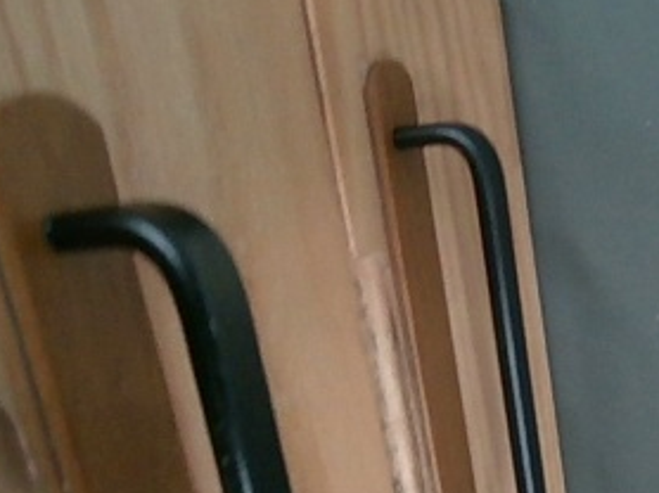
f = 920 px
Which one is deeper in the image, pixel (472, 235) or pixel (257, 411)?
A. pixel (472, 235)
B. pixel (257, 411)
A. pixel (472, 235)
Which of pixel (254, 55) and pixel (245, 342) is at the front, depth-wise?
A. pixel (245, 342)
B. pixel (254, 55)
A. pixel (245, 342)
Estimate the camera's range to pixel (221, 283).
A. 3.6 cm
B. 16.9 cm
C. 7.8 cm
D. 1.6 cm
B. 16.9 cm
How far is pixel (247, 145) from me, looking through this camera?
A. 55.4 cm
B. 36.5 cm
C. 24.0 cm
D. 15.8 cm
C. 24.0 cm
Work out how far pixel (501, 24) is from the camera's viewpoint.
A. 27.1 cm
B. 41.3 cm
B. 41.3 cm
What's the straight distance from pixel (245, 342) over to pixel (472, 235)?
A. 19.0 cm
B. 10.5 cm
A. 19.0 cm
